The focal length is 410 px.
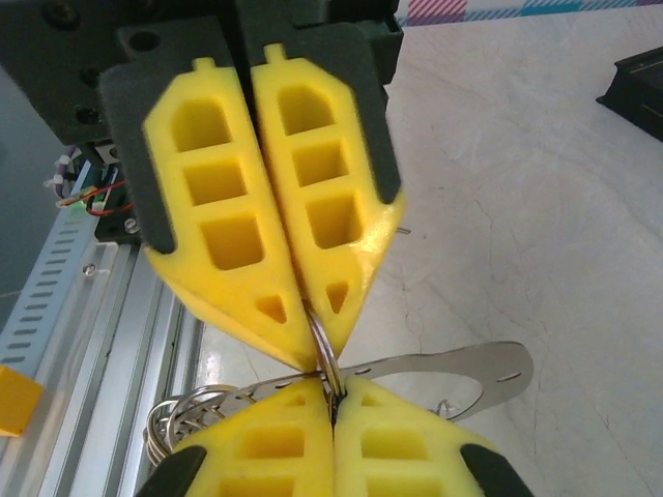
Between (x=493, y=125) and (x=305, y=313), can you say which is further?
(x=493, y=125)

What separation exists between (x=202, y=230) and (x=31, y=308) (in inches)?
12.65

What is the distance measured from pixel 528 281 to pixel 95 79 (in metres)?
0.301

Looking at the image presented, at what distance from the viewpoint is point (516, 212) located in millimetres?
345

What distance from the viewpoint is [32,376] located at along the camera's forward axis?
0.928ft

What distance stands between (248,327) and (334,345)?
0.018 m

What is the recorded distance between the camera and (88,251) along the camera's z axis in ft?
1.141

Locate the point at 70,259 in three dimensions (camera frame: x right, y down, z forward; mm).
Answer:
(-218, 8, 344)

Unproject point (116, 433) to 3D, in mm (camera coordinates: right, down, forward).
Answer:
(-134, 117, 257)

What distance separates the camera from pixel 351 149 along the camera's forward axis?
8.4 centimetres

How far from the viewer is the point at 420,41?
536mm

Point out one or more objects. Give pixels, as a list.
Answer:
- keyring (325, 347)
- flat slotted metal strip (457, 368)

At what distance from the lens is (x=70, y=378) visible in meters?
0.280

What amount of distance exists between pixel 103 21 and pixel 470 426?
261 millimetres

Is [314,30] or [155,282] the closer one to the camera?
[314,30]

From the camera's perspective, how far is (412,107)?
1.471 ft

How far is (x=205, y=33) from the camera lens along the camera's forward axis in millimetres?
87
